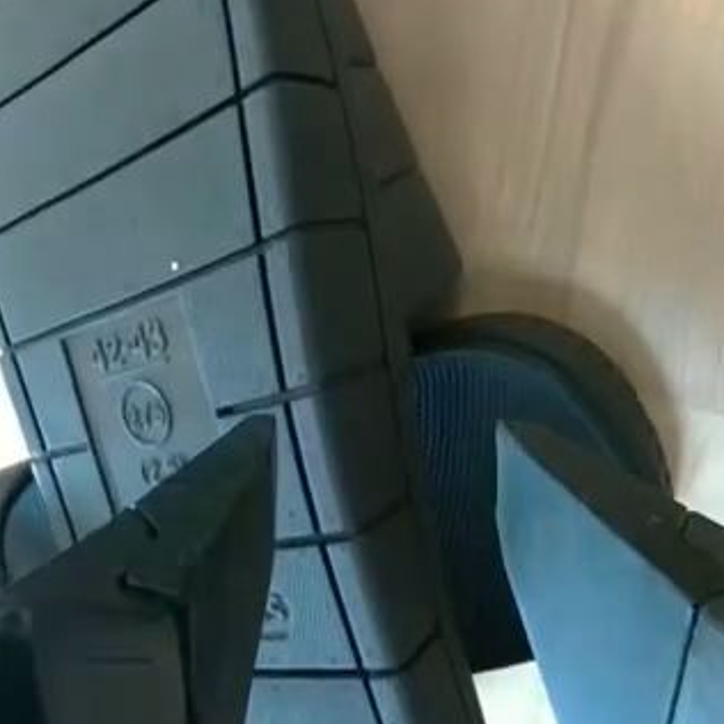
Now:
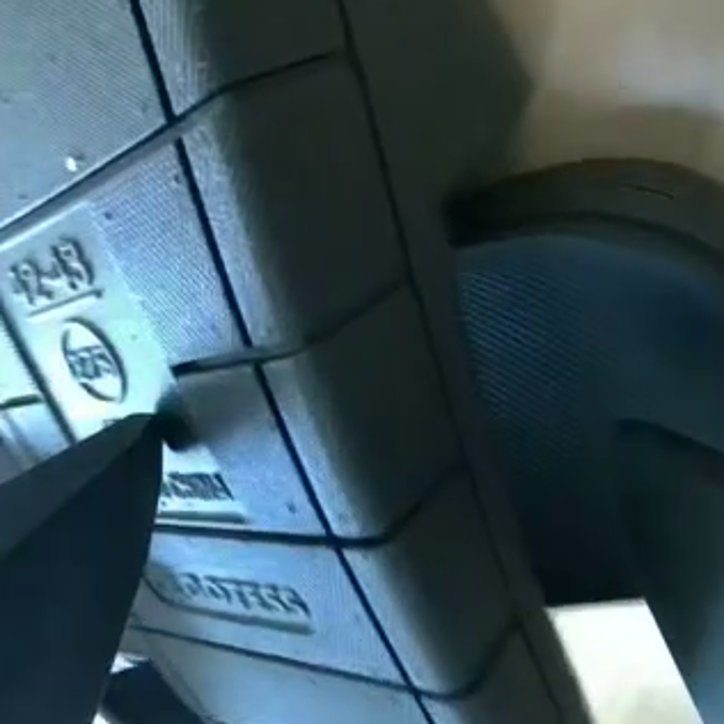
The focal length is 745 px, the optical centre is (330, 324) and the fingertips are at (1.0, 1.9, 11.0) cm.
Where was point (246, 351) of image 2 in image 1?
[279, 393]
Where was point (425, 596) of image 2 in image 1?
[379, 589]
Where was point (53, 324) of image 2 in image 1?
[120, 384]
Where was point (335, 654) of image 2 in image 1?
[303, 653]
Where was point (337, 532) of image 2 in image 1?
[324, 531]
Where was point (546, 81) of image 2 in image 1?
[469, 263]
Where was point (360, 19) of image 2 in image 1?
[371, 203]
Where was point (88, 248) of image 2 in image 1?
[169, 325]
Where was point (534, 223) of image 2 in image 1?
[456, 346]
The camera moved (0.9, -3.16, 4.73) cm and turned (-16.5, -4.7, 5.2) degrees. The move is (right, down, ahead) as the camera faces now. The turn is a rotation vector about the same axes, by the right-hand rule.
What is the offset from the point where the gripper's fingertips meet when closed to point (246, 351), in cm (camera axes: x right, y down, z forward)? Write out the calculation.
In image 1: (279, 393)
Lens distortion: small
With the camera's turn undone = (279, 393) rotated by (16.5, 4.7, -5.2) degrees = (337, 178)
Shift in y = 178 - 351 = -173 px
Pixels from centre = 178 - 324 = -146 px
Depth = (focal length · move down - pixels from centre · move ahead) / shift = (745 · (-3.16) - (-146) · 4.73) / (-173) = (-2354.2 - (-690.58)) / (-173) = -1663.62 / (-173) = 9.6 cm
Right of the camera = (x - centre x) · depth / focal length = (246 - 330) · 9.6 / 745 = -1.1 cm
Down from the camera = (y - centre y) · depth / focal length = (351 - 324) · 9.6 / 745 = 0.3 cm
Offset = (right, down, depth) - fingertips = (-1.1, 0.3, 9.6) - (1.0, 1.9, 11.0) = (-2.1, -1.6, -1.4) cm
Between the fingers? no
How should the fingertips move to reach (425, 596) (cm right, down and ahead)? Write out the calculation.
In image 1: (379, 589)
Lens distortion: small
With the camera's turn undone = (379, 589) rotated by (16.5, 4.7, -5.2) degrees = (450, 358)
Shift in y = 358 - 596 = -238 px
Pixels from centre = 358 - 324 = 34 px
Depth = (focal length · move down - pixels from centre · move ahead) / shift = (745 · (-3.16) - 34 · 4.73) / (-238) = (-2354.2 - 160.82) / (-238) = -2515.02 / (-238) = 10.6 cm
Right of the camera = (x - centre x) · depth / focal length = (425 - 330) · 10.6 / 745 = 1.4 cm
Down from the camera = (y - centre y) · depth / focal length = (596 - 324) · 10.6 / 745 = 3.9 cm
Offset = (right, down, depth) - fingertips = (1.4, 3.9, 10.6) - (1.0, 1.9, 11.0) = (0.4, 2.0, -0.4) cm
Between the fingers? maybe
